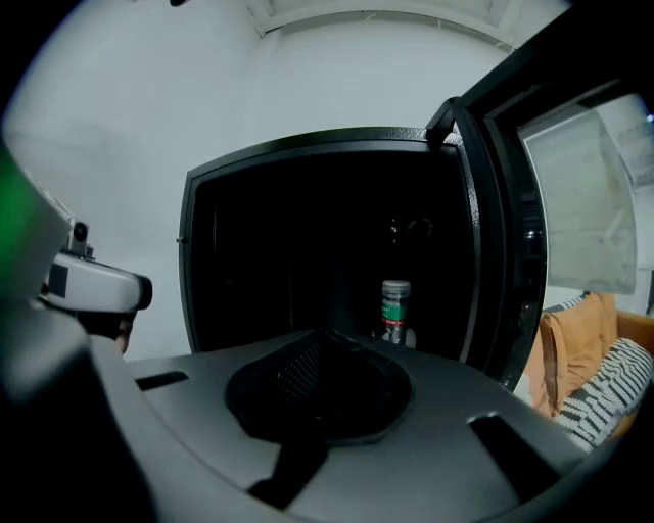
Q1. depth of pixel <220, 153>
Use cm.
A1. 50.8 centimetres.

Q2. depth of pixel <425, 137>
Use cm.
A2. 11.9 centimetres.

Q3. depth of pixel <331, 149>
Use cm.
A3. 13.7 centimetres.

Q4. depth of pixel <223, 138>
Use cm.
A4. 50.7 centimetres.

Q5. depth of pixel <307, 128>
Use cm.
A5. 49.1 centimetres.

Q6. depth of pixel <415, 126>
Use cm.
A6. 41.5 centimetres.

